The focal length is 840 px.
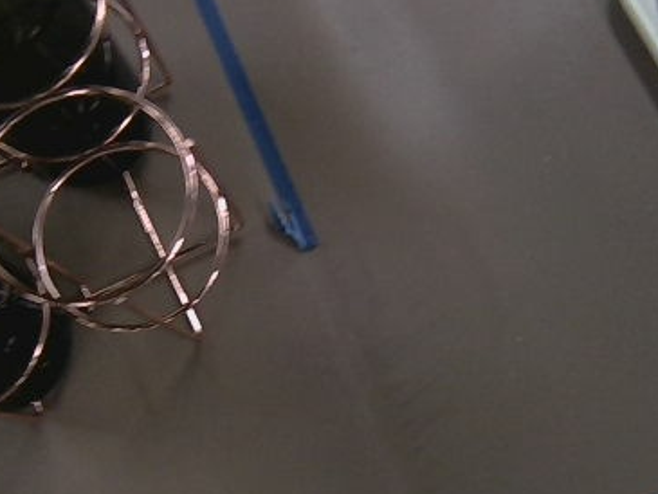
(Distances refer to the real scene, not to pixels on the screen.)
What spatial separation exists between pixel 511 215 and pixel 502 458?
118 mm

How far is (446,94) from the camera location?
43.5cm

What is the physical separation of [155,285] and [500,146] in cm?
18.6

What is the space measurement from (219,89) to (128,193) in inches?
2.84

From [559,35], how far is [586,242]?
0.110m

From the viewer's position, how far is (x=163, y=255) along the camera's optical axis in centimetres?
42.3

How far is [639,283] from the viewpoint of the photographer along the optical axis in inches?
15.88

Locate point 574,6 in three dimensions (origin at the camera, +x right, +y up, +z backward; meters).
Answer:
(0.126, 0.124, -0.443)

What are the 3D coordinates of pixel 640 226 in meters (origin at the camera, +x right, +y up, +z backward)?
(0.151, 0.010, -0.411)

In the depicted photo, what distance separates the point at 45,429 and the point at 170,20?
0.223 m

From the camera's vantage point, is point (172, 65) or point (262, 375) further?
point (172, 65)

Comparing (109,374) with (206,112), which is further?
(206,112)

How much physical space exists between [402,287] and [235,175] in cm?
10.3

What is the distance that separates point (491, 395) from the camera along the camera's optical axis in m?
0.394

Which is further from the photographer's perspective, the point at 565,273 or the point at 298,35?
the point at 298,35

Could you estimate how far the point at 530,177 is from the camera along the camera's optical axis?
0.421 m

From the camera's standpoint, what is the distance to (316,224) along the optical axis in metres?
0.422

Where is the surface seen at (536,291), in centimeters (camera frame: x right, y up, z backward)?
(10.0, -2.2, -40.6)

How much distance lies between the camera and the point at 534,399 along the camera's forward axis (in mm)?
393

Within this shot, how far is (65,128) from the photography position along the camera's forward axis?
0.384m

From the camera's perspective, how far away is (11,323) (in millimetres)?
358
